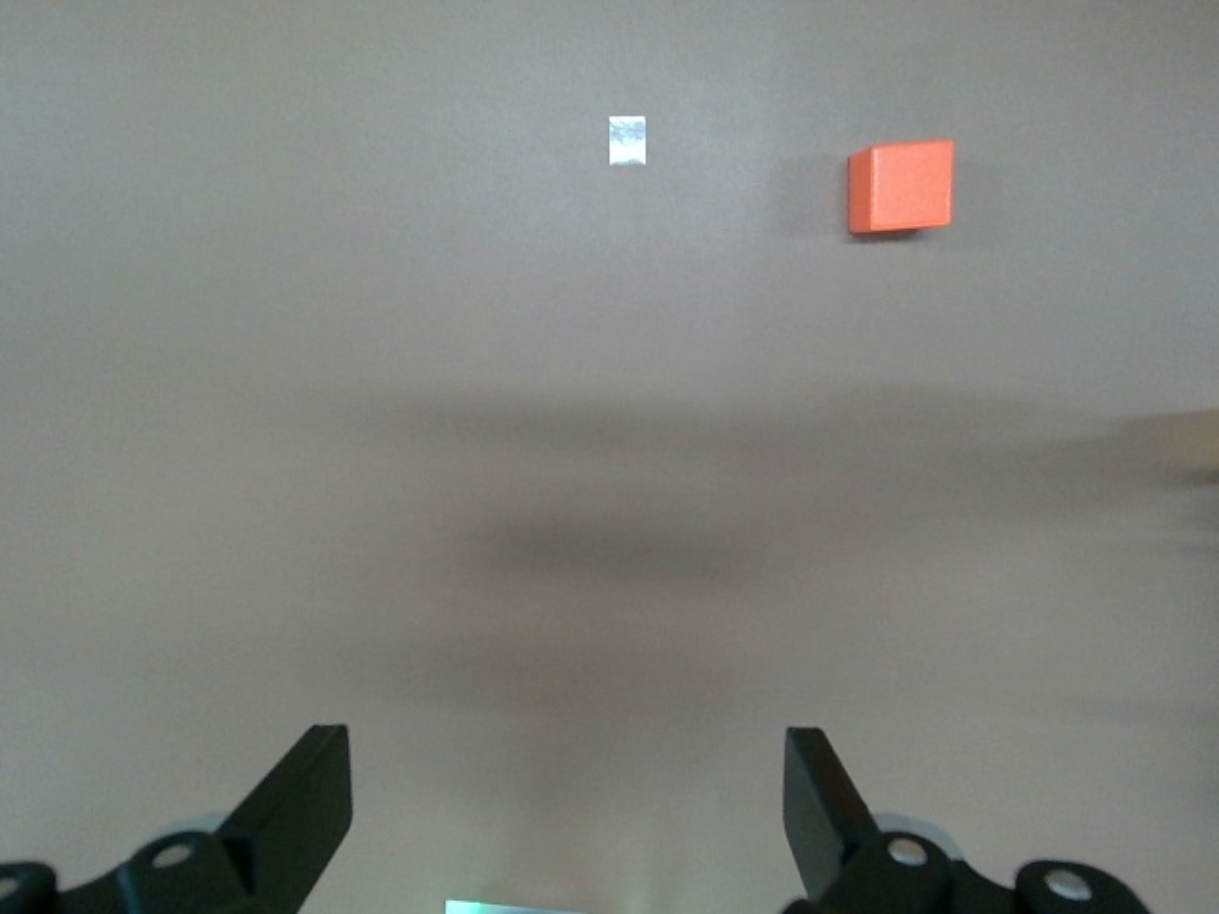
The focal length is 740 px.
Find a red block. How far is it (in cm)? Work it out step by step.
Pixel: (899, 179)
Endpoints: (850, 185), (951, 185)
Apparent size = 951 − 850 = 101 px
True size ≈ 6.0 cm
Depth = focal length × true size ÷ apparent size = 740 × 6.0 ÷ 101 = 44.0 cm
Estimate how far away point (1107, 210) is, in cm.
49.0
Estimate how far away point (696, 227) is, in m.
0.500
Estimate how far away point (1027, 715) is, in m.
0.596
